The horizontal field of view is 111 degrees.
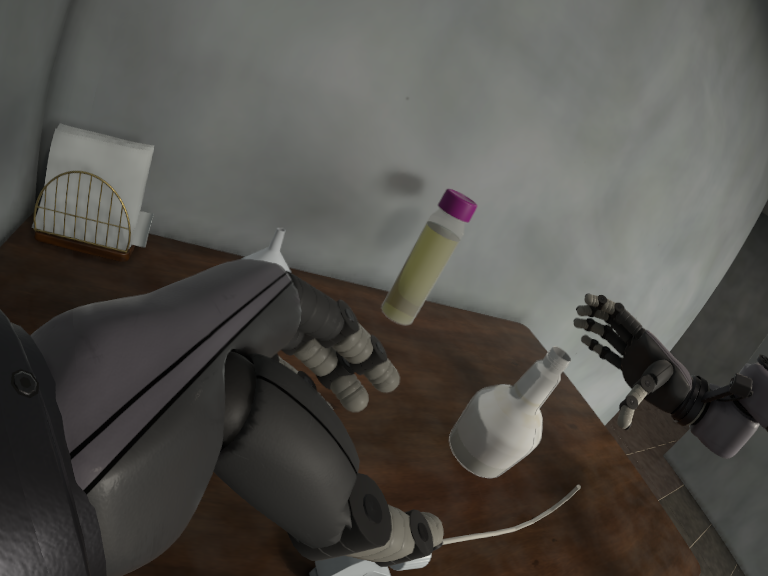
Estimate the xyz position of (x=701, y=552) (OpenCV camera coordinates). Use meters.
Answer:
(1.949, 1.624, 1.481)

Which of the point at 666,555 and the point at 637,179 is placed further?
the point at 637,179

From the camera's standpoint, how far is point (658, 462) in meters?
2.196

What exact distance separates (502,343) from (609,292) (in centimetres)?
45.6

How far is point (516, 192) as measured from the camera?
28.21 inches

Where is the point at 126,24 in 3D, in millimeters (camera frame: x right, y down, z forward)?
(-350, -358, 373)

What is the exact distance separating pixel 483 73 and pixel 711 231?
1.071 metres

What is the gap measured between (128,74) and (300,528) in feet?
1.944

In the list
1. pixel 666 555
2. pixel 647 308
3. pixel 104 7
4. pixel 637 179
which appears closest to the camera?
pixel 104 7

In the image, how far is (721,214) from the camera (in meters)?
0.990

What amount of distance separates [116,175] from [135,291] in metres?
0.167

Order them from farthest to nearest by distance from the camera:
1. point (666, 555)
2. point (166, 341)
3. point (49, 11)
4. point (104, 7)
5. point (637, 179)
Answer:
point (637, 179), point (666, 555), point (104, 7), point (49, 11), point (166, 341)

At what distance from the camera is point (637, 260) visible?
0.958m

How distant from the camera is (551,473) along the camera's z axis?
496mm

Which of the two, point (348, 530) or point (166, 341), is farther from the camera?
point (348, 530)

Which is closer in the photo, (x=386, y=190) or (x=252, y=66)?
(x=252, y=66)

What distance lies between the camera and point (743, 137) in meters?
0.823

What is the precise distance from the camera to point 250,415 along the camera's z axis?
0.070m

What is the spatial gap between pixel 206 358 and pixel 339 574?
256 millimetres

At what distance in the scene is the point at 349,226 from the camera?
662 millimetres

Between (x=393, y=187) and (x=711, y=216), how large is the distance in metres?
1.112

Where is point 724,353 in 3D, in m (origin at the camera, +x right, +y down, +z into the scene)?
(4.870, 0.937, 4.144)

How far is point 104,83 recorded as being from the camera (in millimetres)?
408
